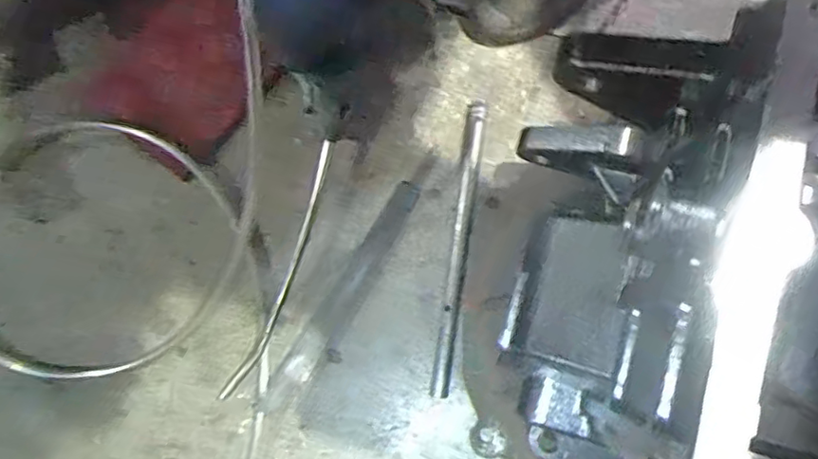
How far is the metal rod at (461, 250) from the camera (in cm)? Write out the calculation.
Edge pixels: (477, 101), (438, 397)
Real size ≈ 28.1 cm
Apparent size = sqrt((477 - 438)^2 + (397 - 101)^2) = 299 px
Focal length ≈ 610 px
Distance from the camera = focal length * real size / apparent size = 610 * 28.1 / 299 = 57.3 cm
